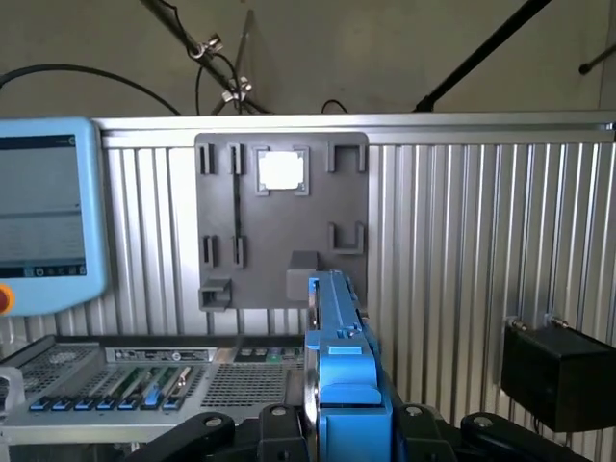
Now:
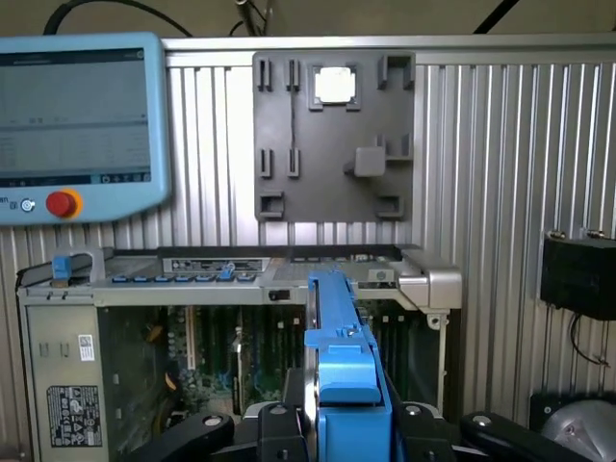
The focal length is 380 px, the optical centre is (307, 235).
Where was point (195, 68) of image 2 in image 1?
[135, 149]
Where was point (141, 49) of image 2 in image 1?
[73, 136]
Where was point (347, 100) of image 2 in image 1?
[295, 187]
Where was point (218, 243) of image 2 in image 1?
[165, 330]
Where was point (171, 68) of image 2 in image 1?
[110, 149]
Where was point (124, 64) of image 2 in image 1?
[56, 150]
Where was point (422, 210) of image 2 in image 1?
[377, 296]
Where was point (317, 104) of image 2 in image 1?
[262, 190]
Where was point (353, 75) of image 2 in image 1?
[301, 160]
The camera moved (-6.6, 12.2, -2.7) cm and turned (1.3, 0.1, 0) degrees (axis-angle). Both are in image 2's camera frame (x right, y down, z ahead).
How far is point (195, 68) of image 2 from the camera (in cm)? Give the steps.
Same point in image 1: (135, 149)
Lens distortion: small
Without the rotation = (135, 149) rotated by (-1.3, -0.1, 0) degrees = (135, 158)
Disparity in y = 158 − 68 = 90 px
Pixels from centre = 158 − 235 = -77 px
Depth = (focal length × move down − pixels from centre × move ahead) / disparity = (380 × 12.2 − (-77) × (-2.7)) / 90 = (4636 − 207.9) / 90 = 4428.1 / 90 = 49.2 cm
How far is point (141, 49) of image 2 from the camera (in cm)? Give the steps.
Same point in image 1: (73, 136)
Lens distortion: small
Without the rotation = (73, 136) rotated by (-1.3, -0.1, 0) degrees = (73, 145)
Disparity in y = 145 − 49 = 96 px
Pixels from centre = 145 − 235 = -90 px
Depth = (focal length × move down − pixels from centre × move ahead) / disparity = (380 × 12.2 − (-90) × (-2.7)) / 96 = (4636 − 243) / 96 = 4393 / 96 = 45.8 cm
